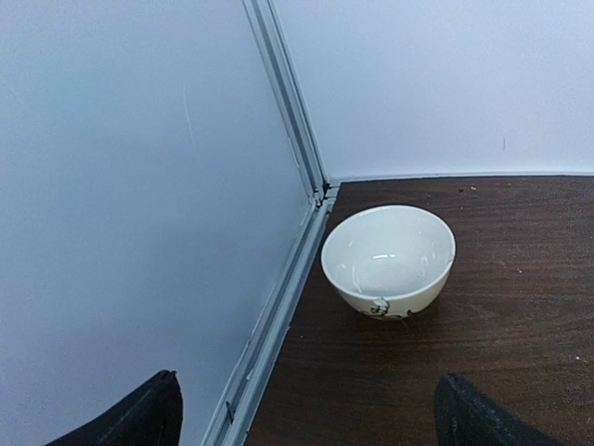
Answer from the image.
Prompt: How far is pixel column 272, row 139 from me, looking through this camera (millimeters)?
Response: Approximately 424 mm.

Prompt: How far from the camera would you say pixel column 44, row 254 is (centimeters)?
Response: Approximately 14.4 cm.

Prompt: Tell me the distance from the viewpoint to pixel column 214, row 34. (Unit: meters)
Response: Approximately 0.300 m.

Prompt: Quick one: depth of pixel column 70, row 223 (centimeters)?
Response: Approximately 16.3 cm.

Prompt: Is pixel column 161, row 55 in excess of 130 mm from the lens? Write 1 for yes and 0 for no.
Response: 1

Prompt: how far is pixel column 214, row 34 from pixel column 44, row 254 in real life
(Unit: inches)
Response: Approximately 11.5 in.

